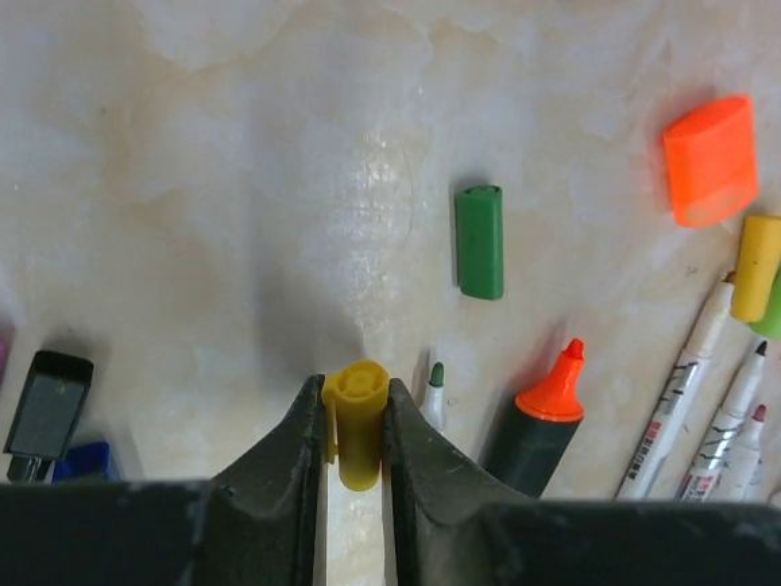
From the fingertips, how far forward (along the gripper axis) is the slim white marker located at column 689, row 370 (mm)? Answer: ~36mm
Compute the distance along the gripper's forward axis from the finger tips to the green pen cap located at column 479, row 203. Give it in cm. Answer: ~3.2cm
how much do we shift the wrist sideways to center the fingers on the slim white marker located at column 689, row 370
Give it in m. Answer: 0.127m to the right
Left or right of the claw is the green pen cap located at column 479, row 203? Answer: right
